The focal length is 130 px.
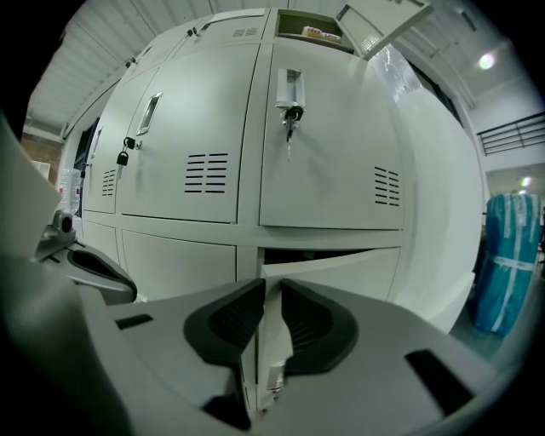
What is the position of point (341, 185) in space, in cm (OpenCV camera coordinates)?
(9.8, -4.2, 16.2)

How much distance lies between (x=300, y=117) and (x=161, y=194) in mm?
237

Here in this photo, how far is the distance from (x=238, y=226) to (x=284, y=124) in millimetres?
155

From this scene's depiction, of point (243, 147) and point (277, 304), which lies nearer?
point (277, 304)

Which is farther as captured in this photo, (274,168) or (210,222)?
(210,222)

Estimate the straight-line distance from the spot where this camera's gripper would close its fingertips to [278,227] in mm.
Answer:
80

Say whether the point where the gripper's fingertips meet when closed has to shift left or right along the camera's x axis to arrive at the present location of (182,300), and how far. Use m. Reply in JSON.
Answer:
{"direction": "left", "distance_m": 0.040}

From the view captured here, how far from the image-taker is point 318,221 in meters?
0.162

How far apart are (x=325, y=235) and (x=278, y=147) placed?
0.137 metres

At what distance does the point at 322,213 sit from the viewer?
162 millimetres

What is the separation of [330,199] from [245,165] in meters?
0.126

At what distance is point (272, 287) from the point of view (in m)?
0.116

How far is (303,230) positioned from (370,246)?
0.123 m

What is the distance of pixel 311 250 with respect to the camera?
188mm

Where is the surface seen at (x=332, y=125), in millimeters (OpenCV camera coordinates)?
(91, -134, 158)

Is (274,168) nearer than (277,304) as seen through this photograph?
No

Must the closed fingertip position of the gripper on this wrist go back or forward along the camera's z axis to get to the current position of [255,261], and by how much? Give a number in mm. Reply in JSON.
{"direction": "forward", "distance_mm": 71}

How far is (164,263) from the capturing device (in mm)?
178

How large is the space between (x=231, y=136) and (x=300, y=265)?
199 millimetres

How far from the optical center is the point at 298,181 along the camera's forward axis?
0.158 m

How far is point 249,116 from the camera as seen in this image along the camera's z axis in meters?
0.169

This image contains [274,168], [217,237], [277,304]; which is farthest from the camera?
[217,237]

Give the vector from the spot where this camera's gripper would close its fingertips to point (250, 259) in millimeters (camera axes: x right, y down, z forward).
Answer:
(-22, 10, 71)

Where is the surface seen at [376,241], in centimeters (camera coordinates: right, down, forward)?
(17.6, 4.3, 17.7)

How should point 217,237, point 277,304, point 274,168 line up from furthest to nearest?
point 217,237 > point 274,168 > point 277,304

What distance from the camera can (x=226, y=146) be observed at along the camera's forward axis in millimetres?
171

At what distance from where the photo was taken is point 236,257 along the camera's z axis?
17.8 centimetres
